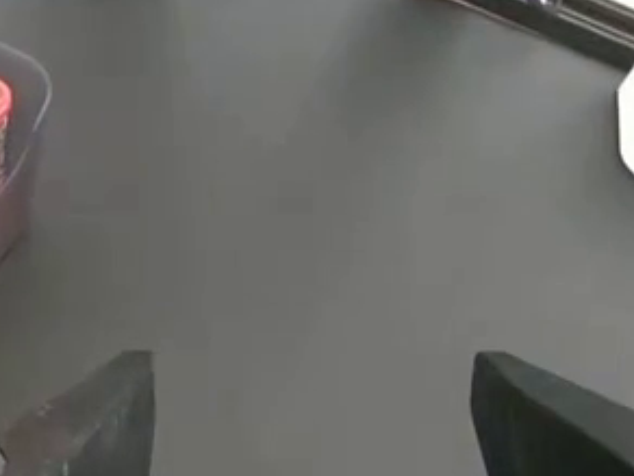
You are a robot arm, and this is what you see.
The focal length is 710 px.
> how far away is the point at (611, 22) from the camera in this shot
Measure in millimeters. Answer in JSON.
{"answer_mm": 672}
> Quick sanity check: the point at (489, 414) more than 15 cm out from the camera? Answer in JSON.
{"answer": false}
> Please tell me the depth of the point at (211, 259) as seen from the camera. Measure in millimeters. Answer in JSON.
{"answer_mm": 367}
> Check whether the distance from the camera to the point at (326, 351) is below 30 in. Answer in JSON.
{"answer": true}
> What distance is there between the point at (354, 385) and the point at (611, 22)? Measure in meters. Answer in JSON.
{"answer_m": 0.484}
